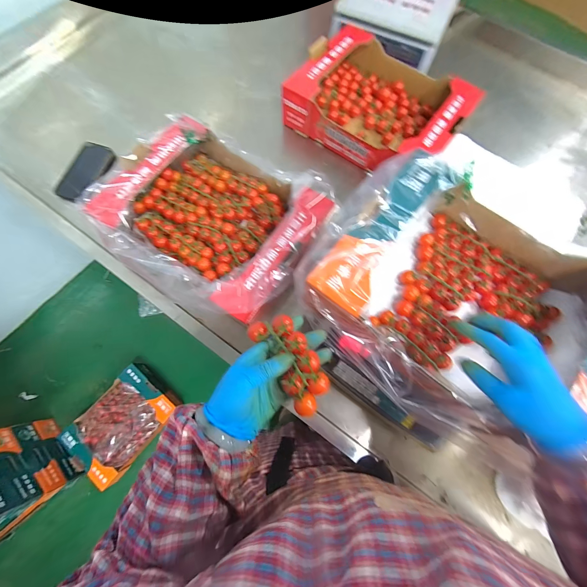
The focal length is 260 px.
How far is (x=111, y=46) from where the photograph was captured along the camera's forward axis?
753mm

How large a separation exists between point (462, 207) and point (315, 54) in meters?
0.541

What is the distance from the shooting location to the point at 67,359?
4.027 feet

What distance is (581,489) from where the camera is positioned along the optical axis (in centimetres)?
22.0

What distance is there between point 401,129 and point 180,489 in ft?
2.739

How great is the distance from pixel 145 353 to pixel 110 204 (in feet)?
3.941

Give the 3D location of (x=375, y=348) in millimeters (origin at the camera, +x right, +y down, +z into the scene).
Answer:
(107, 72, 343)

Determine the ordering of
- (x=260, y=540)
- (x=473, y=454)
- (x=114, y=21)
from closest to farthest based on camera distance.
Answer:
(x=260, y=540)
(x=473, y=454)
(x=114, y=21)

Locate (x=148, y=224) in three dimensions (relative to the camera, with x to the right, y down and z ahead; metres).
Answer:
(-0.294, -0.139, 0.530)

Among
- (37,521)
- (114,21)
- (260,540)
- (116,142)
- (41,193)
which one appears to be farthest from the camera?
(37,521)

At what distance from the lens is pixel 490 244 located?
44.0 cm

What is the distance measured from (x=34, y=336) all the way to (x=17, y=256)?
499mm

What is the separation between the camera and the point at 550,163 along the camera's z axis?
2.344ft

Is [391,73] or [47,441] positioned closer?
[391,73]

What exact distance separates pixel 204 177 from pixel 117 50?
56.2 cm

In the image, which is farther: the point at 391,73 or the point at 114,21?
the point at 114,21

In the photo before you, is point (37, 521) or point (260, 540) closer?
point (260, 540)

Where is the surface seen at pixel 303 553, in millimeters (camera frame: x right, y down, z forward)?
(7, 175, 176)

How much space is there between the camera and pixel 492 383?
27.9 cm

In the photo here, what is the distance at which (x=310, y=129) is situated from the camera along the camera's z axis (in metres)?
0.658

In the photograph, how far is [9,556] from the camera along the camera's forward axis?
98.2cm

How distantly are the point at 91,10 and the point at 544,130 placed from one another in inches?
55.90

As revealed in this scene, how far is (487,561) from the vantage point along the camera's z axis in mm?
155
